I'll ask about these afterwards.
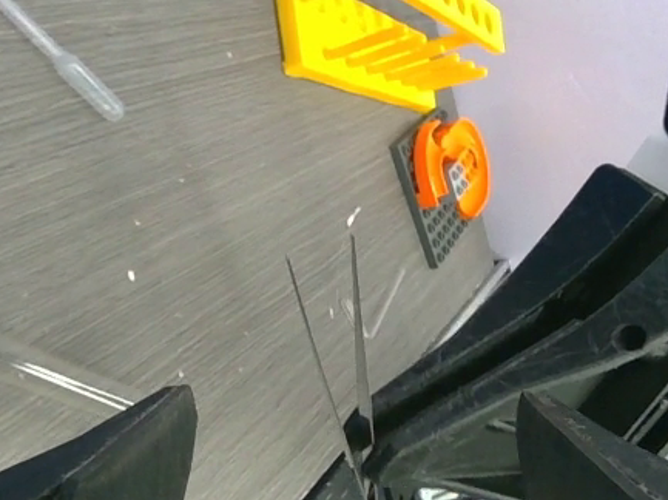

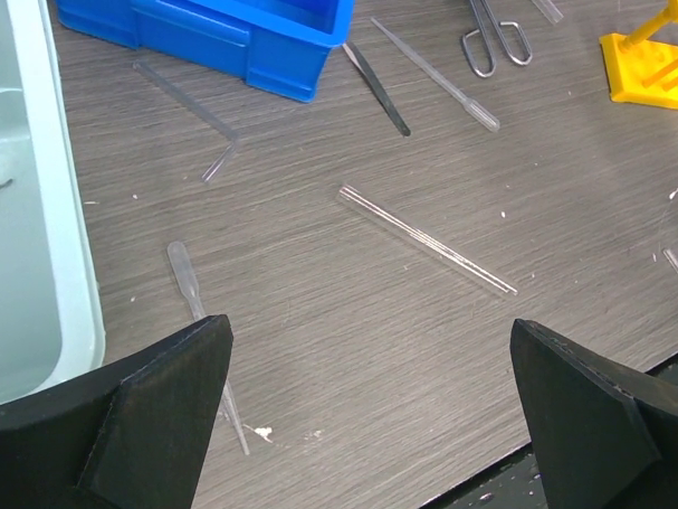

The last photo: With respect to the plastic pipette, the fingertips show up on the left side of the frame.
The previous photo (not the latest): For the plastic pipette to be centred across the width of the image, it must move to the right.
